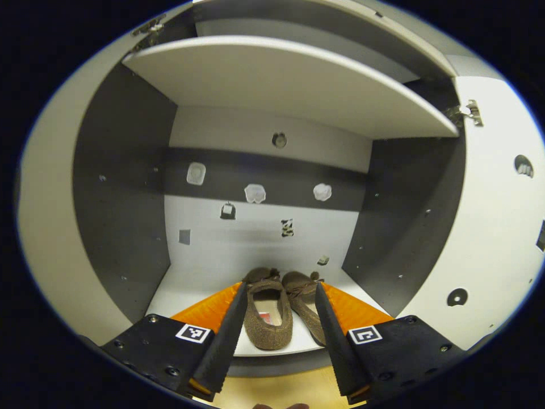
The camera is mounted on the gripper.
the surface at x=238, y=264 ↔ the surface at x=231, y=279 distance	4.6 centimeters.
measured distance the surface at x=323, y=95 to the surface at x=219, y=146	22.0 centimeters.
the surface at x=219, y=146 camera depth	33.3 centimeters.
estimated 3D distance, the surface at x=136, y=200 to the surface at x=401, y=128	48.5 centimeters.
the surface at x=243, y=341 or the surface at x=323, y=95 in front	The surface at x=243, y=341.
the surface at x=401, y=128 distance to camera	25.0 centimeters.
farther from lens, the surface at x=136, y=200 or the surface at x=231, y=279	The surface at x=231, y=279.
